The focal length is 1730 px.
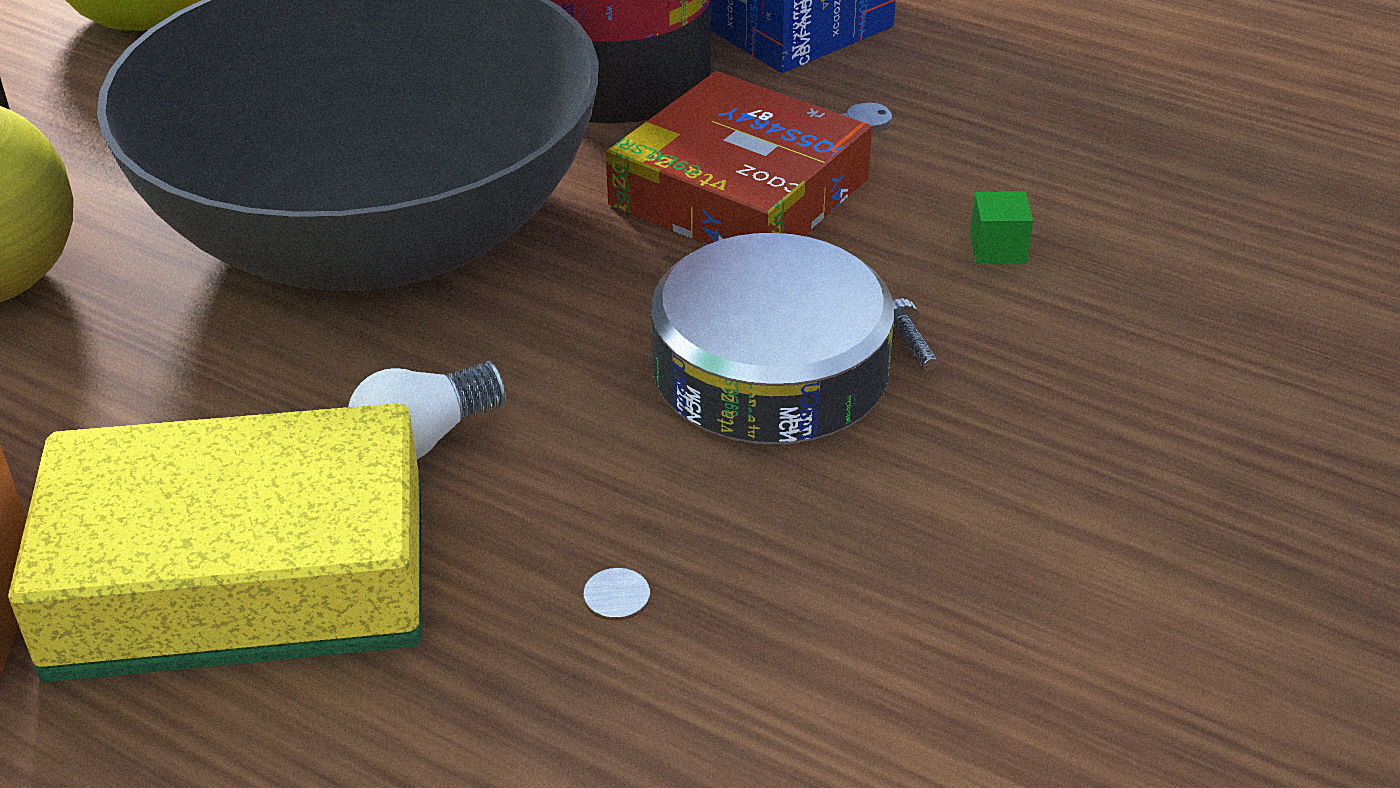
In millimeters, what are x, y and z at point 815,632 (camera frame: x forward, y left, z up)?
(530, -35, -73)

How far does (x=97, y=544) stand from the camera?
507 mm

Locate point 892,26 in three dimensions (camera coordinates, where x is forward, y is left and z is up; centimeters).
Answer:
(82.0, -9.1, 17.4)

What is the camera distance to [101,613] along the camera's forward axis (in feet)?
1.638

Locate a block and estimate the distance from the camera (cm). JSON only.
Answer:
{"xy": [1001, 227], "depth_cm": 66.5}

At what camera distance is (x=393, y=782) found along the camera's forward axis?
48.8 cm

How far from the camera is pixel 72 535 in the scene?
510 mm

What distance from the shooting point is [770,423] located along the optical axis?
584mm

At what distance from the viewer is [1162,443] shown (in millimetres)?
596

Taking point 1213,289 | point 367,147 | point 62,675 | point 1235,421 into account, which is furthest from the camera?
point 367,147

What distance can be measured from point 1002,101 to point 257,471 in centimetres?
39.2

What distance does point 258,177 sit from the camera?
70.7cm

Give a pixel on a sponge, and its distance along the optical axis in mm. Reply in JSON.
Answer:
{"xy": [221, 543], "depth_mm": 508}

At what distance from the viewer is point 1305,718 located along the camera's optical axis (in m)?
0.504

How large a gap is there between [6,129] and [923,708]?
1.271ft

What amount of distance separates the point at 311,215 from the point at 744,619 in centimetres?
20.0

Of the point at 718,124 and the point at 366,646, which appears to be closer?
the point at 366,646

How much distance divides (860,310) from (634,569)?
12.3cm

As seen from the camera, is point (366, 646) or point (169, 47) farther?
point (169, 47)
